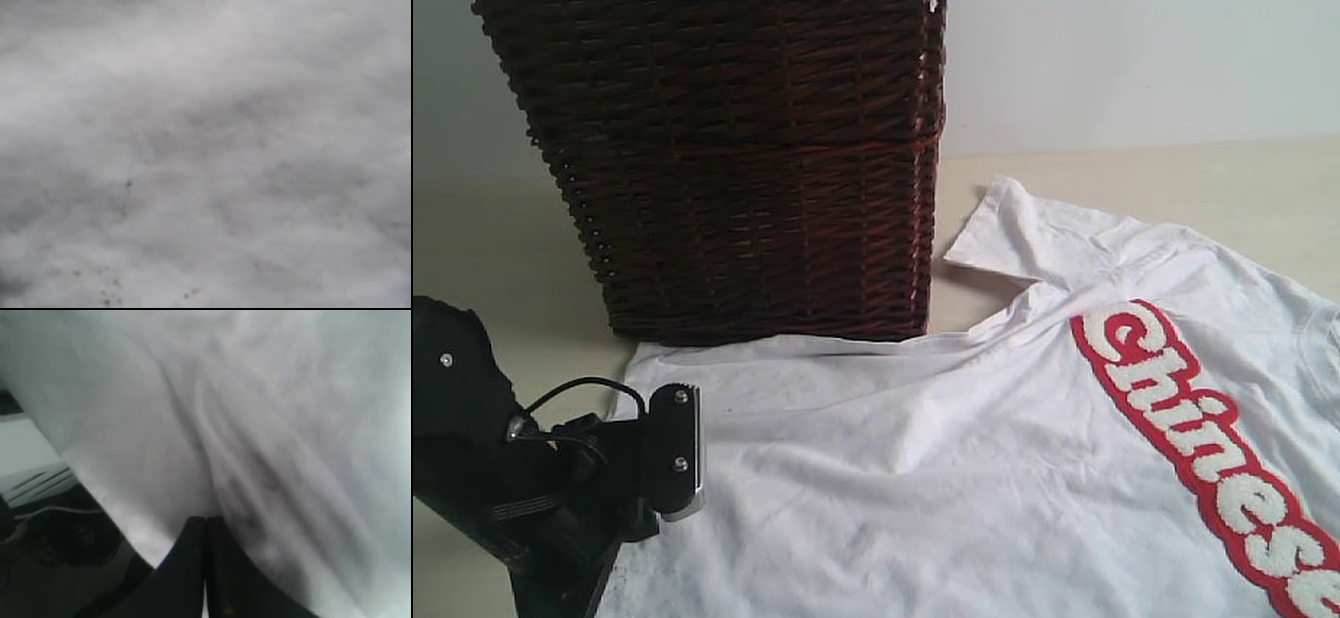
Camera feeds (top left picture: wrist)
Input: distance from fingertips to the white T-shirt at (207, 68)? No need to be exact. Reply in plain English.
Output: The white T-shirt at (207, 68) sits 0.04 metres from the gripper's fingertips.
